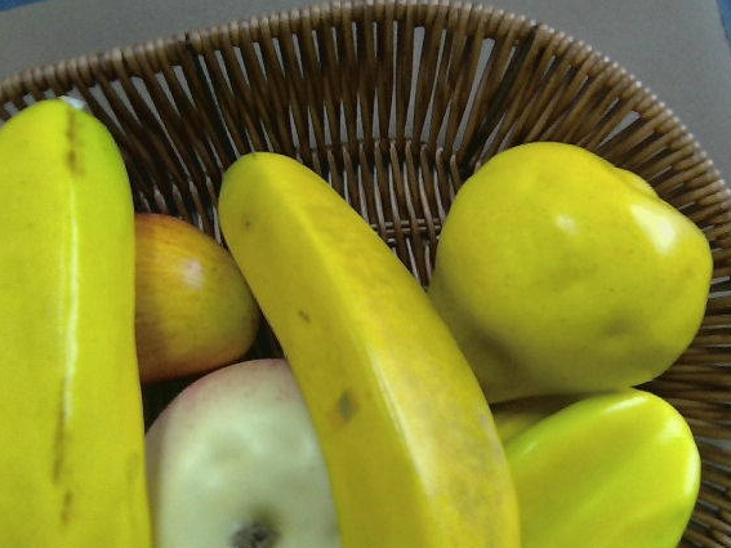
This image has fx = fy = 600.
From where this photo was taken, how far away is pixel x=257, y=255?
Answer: 156 mm.
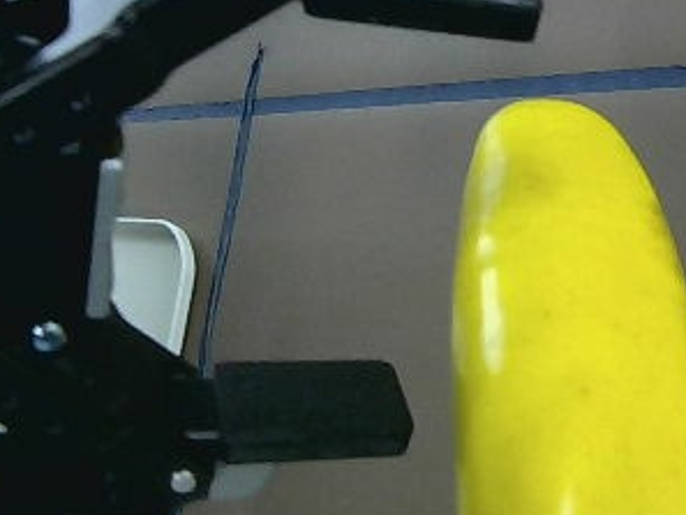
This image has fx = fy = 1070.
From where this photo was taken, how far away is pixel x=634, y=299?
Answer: 154 mm.
